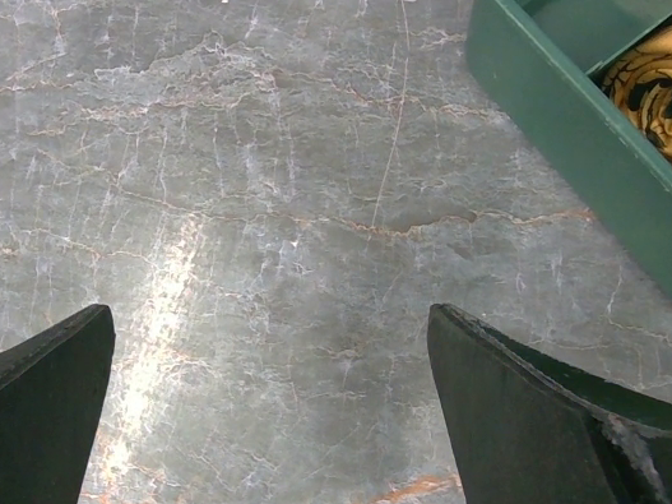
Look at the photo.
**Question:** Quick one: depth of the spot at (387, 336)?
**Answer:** 25.7 cm

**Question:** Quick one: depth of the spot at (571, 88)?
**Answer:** 17.9 cm

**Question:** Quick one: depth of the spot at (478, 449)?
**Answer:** 11.7 cm

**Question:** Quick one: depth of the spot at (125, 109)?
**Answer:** 27.3 cm

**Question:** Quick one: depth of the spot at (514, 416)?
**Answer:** 10.0 cm

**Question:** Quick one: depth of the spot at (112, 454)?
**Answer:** 26.2 cm

